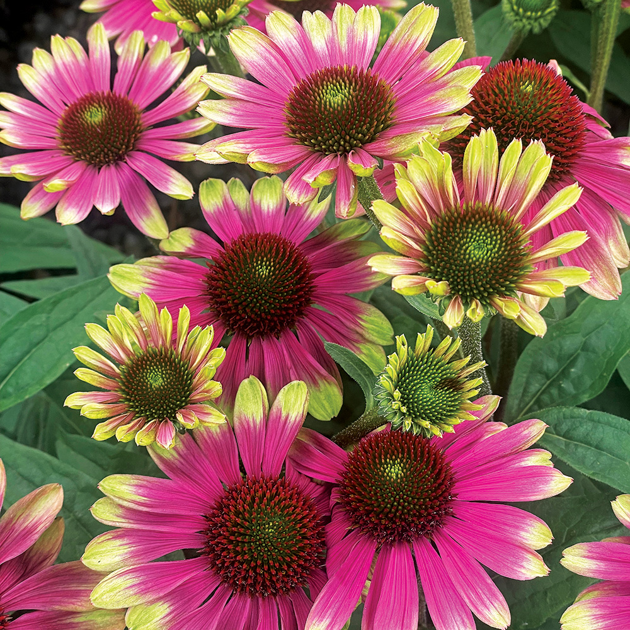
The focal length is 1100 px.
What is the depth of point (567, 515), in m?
0.341
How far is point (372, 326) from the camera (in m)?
0.342
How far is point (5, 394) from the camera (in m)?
0.392
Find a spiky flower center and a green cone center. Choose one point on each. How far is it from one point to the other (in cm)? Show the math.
Spiky flower center: at (526, 113), depth ≈ 33.1 cm
Green cone center: at (264, 537), depth ≈ 29.7 cm
Difference across the image ≈ 14.3 cm
Depth difference = 33.1 - 29.7 = 3.4 cm
Total distance = √(difference across the image² + depth difference²) = √(14.3² + 3.4²) = 14.7 cm
